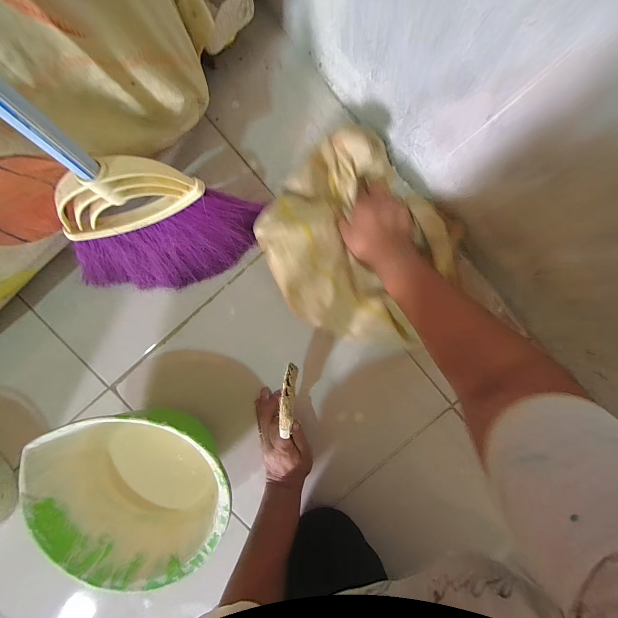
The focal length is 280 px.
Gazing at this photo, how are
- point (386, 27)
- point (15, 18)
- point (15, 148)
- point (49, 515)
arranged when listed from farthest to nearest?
1. point (49, 515)
2. point (386, 27)
3. point (15, 148)
4. point (15, 18)

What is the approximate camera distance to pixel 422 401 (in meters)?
0.484

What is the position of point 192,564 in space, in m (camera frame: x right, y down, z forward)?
(-0.151, 0.331, 0.369)

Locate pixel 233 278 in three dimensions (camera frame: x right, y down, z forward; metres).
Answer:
(-0.121, -0.048, 0.456)

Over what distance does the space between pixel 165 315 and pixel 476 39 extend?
49.2cm

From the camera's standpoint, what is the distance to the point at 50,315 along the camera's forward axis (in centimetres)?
45.5

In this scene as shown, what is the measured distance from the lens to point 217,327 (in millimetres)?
470

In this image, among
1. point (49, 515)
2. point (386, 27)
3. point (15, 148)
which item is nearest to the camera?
point (15, 148)

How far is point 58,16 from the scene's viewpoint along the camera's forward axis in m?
0.191

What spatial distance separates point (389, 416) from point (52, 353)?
565 millimetres

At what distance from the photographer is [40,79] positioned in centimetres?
21.9

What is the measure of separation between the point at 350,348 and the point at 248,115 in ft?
1.308

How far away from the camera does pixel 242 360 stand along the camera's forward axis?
476 mm

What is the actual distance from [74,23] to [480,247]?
496 millimetres

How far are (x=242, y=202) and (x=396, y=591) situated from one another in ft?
1.517

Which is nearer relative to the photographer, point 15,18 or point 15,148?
point 15,18

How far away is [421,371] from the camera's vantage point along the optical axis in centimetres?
47.8

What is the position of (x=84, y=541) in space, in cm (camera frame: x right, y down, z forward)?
(-29.9, 31.0, 37.9)

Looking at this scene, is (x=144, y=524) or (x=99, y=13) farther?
(x=144, y=524)

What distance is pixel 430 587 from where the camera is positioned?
267mm

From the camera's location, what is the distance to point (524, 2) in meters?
0.202

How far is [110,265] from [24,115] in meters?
0.226

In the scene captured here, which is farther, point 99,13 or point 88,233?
point 88,233
